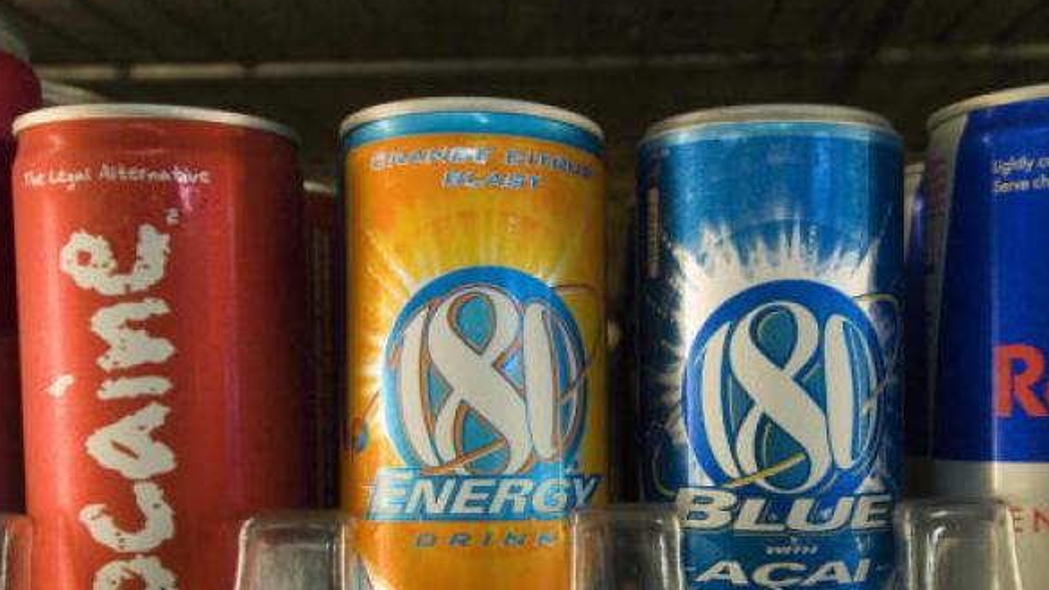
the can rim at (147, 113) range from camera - 359 mm
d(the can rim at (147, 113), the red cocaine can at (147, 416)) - 56 mm
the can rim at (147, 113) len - 51 mm
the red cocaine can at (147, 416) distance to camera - 356 mm
